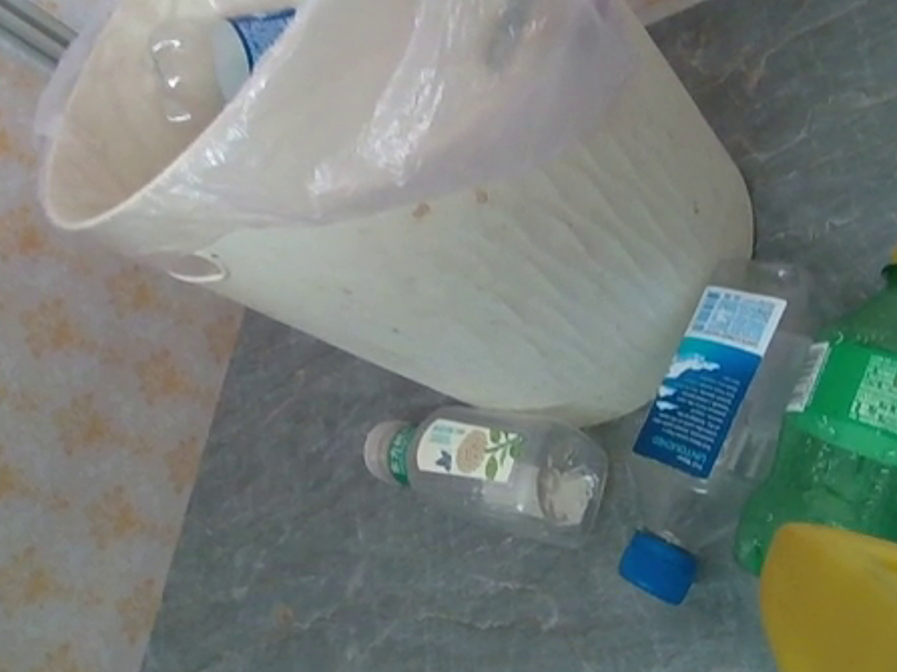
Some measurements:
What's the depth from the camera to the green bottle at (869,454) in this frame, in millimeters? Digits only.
294
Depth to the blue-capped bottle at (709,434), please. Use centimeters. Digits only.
34.3
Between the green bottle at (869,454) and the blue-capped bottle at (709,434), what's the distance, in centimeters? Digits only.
6.3
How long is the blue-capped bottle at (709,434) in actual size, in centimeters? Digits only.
16.3
